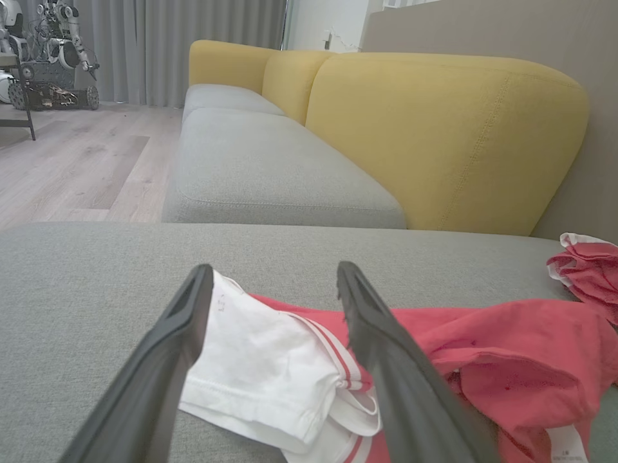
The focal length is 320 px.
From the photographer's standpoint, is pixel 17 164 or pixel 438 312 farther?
pixel 17 164

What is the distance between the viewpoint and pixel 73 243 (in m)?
0.36

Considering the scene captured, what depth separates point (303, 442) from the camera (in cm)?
16.9

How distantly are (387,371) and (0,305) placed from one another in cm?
35.4

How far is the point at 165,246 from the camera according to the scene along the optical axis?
38.2 cm

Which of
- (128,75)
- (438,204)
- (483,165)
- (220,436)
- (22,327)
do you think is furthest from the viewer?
(128,75)

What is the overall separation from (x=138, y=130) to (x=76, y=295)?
244.7cm

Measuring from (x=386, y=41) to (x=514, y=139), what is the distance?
1.15 metres

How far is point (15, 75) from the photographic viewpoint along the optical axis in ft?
7.33

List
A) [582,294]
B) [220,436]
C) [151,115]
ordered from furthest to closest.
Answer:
[151,115] → [582,294] → [220,436]

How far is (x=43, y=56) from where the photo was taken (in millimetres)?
2480

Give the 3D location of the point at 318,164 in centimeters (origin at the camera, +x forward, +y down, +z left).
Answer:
(86.5, -17.9, -2.6)

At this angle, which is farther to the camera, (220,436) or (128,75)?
(128,75)

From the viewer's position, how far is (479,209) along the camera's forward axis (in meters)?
0.77

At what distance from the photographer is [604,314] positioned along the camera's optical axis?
39.2 cm

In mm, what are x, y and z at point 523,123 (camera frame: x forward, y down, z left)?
(687, -219, -435)

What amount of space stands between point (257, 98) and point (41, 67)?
6.340ft

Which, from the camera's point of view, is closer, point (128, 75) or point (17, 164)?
point (17, 164)

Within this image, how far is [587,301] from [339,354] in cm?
38.2

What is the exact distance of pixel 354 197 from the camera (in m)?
0.76

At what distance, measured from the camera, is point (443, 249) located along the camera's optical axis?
1.682 ft

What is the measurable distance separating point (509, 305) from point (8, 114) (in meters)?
3.25

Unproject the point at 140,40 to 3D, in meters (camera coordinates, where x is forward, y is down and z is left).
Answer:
(3.006, -1.922, 1.685)
